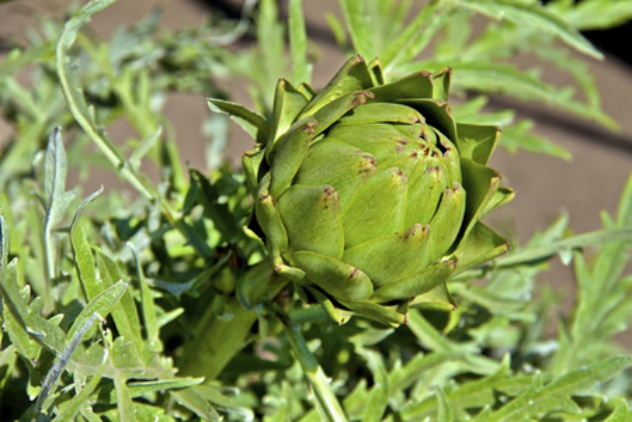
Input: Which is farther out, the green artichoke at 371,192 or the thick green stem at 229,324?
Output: The thick green stem is further away.
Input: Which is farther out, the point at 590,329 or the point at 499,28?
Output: The point at 499,28 is further away.
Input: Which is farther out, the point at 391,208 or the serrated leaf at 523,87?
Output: The serrated leaf at 523,87 is further away.
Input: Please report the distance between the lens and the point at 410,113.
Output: 42.5 cm or so.
